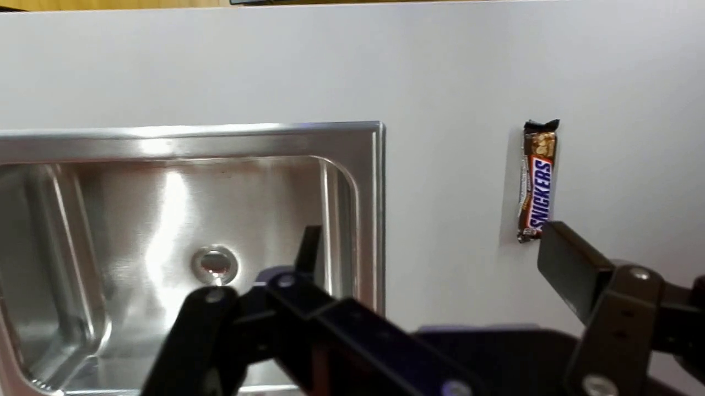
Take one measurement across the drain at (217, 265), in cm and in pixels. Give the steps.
Actual size: about 6.7 cm
Endpoints: (191, 265), (237, 265)
Size in the image = 237 - 191 = 46 px
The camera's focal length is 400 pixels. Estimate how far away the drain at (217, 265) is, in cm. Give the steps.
Distance = focal length * actual size / size in the image = 400 * 6.7 / 46 = 58.3 cm
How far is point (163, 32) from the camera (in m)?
0.391
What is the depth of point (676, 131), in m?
0.415
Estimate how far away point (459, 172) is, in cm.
42.8
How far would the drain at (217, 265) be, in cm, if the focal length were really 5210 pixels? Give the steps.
Distance = focal length * actual size / size in the image = 5210 * 6.7 / 46 = 758.8 cm
